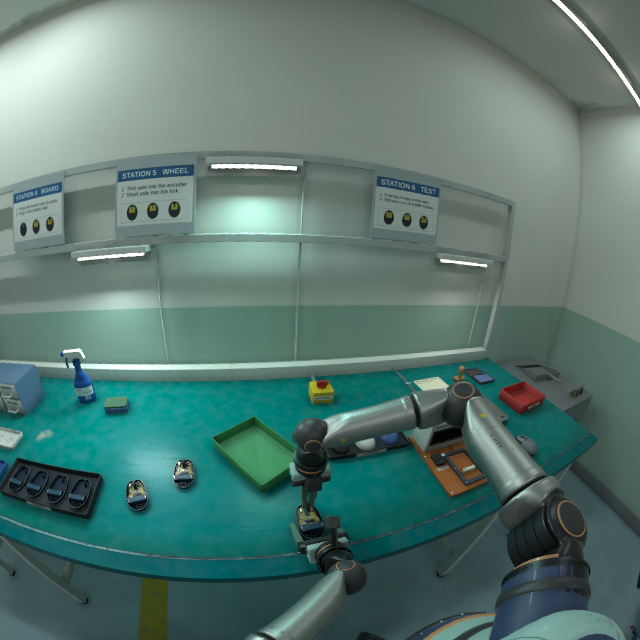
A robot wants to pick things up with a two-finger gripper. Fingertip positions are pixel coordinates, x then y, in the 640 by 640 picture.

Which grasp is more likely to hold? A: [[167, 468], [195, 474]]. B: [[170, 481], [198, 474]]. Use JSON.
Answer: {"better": "B", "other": "slips"}

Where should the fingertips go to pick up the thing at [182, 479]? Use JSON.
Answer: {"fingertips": [[168, 478], [199, 473]]}

